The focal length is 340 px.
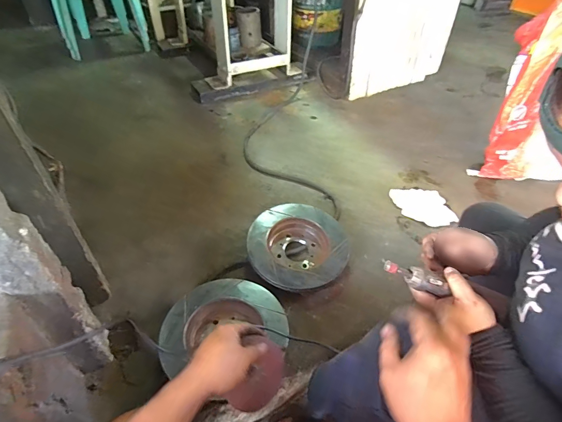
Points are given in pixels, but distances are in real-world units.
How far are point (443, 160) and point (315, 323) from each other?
2.719ft

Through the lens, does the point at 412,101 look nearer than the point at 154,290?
No

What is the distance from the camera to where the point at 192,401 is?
1.424ft

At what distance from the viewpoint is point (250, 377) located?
549 millimetres

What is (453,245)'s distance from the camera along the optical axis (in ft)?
1.726

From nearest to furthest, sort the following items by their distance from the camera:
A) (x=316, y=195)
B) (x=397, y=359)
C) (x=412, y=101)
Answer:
(x=397, y=359), (x=316, y=195), (x=412, y=101)

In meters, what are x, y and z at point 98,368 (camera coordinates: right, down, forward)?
(-0.357, 0.307, 0.671)

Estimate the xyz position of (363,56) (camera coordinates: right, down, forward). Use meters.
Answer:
(0.342, -0.644, 1.432)

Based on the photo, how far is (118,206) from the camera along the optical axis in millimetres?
1072

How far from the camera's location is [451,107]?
152.0 cm

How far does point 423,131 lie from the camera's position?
1.385 m

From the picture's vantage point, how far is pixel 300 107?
1.509 metres

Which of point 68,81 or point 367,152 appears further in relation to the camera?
point 68,81

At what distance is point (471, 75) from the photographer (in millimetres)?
1735

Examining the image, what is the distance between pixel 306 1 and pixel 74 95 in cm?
120.0

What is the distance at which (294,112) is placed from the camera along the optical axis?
147.3 cm

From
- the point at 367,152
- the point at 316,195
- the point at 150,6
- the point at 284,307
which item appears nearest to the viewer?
the point at 284,307

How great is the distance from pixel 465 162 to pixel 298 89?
2.466 ft

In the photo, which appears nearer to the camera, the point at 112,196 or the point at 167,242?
the point at 167,242

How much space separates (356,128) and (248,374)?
1114 mm

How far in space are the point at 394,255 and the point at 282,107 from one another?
0.859 m

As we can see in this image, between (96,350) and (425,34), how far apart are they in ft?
5.548

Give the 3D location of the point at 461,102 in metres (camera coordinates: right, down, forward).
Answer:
(0.816, -0.488, 1.552)
